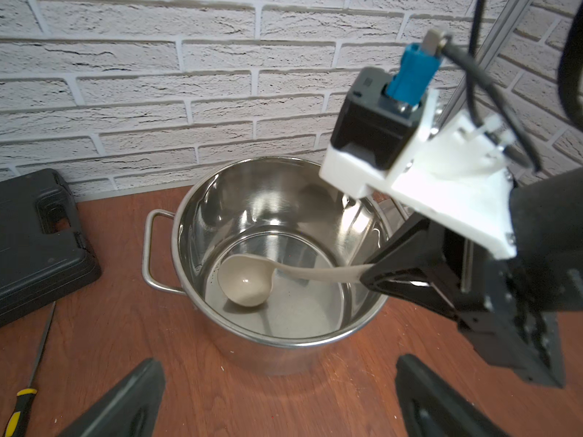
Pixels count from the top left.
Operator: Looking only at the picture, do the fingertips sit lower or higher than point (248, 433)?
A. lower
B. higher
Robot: B
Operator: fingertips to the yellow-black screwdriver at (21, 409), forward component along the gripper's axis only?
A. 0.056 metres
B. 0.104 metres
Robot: B
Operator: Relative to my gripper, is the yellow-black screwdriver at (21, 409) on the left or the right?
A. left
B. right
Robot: A
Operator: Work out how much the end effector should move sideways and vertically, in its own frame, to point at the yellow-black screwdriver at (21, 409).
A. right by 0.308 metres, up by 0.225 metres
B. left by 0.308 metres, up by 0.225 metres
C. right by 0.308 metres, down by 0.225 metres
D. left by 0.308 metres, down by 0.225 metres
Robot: D
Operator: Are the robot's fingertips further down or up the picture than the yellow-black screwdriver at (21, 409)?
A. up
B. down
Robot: A
